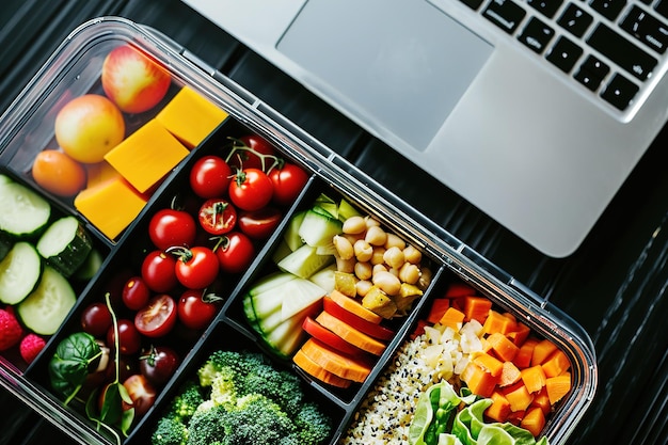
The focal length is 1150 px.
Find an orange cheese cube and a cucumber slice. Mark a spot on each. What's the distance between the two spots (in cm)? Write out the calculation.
Orange cheese cube: at (146, 156), depth ≈ 63.3 cm
Cucumber slice: at (47, 303), depth ≈ 63.6 cm
Difference in the image plane ≈ 9.8 cm
Depth difference = 63.6 - 63.3 = 0.3 cm
Total distance = sqrt(difference in the image plane^2 + depth difference^2) = sqrt(9.8^2 + 0.3^2) = 9.8 cm
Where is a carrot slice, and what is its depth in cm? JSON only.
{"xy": [337, 361], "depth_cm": 61.6}
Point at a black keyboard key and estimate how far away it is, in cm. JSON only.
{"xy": [621, 51], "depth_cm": 61.0}
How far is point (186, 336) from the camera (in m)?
0.643
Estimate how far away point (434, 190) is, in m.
0.664
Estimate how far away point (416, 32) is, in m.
0.633
